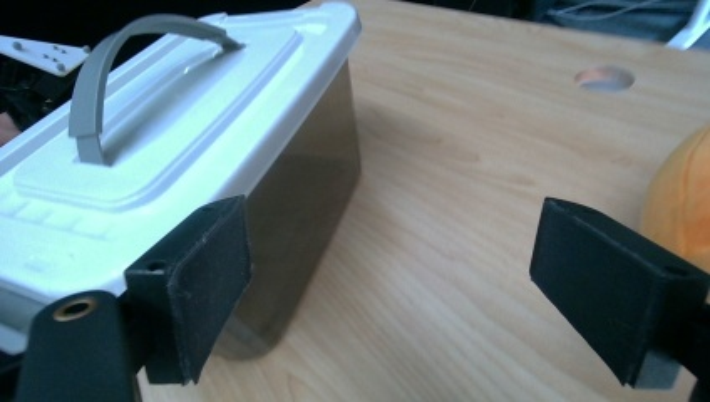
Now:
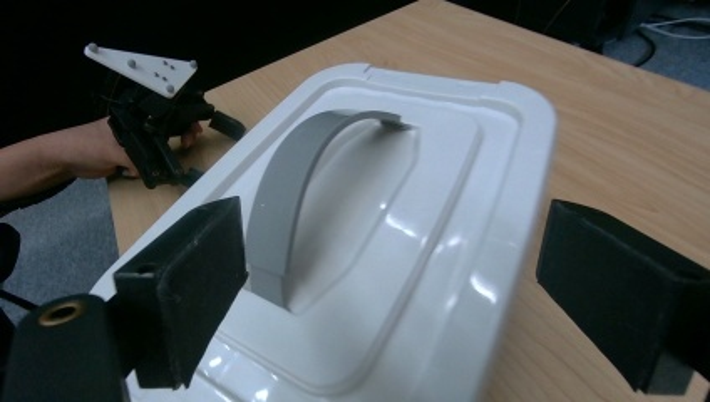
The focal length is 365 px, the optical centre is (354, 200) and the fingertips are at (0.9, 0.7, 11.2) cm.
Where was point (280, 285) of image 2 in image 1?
[96, 144]
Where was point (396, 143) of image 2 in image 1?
[227, 55]
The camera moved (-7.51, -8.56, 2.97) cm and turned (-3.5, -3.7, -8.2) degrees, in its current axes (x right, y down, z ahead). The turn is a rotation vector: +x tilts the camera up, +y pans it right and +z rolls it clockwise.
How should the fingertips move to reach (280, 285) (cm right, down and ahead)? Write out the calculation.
Same point in image 1: (96, 144)
Lens distortion: small
Without the rotation = (96, 144) rotated by (3.5, 3.7, 8.2) degrees = (138, 90)
Parallax in y = 90 - 285 = -195 px
Pixels from centre = 90 - 200 = -110 px
Depth = (focal length * move down - pixels from centre * move ahead) / parallax = (365 * (-8.56) - (-110) * 2.97) / (-195) = (-3124.4 - (-326.7)) / (-195) = -2797.7 / (-195) = 14.3 cm
Right of the camera = (x - centre x) * depth / focal length = (280 - 354) * 14.3 / 365 = -2.9 cm
Down from the camera = (y - centre y) * depth / focal length = (285 - 200) * 14.3 / 365 = 3.3 cm
From the fingertips = (right, down, depth) - fingertips = (-2.9, 3.3, 14.3) - (0.9, 0.7, 11.2) = (-3.8, 2.6, 3.1) cm
Would the fingertips close on that exact spot? no
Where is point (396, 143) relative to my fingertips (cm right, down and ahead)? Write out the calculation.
Same point in image 1: (227, 55)
Lens distortion: small
Without the rotation = (227, 55) rotated by (3.5, 3.7, 8.2) degrees = (273, 16)
Parallax in y = 16 - 143 = -127 px
Pixels from centre = 16 - 200 = -184 px
Depth = (focal length * move down - pixels from centre * move ahead) / parallax = (365 * (-8.56) - (-184) * 2.97) / (-127) = (-3124.4 - (-546.48)) / (-127) = -2577.92 / (-127) = 20.3 cm
Right of the camera = (x - centre x) * depth / focal length = (396 - 354) * 20.3 / 365 = 2.3 cm
Down from the camera = (y - centre y) * depth / focal length = (143 - 200) * 20.3 / 365 = -3.2 cm
From the fingertips = (right, down, depth) - fingertips = (2.3, -3.2, 20.3) - (0.9, 0.7, 11.2) = (1.4, -3.9, 9.1) cm
Would the fingertips close on that exact spot? no
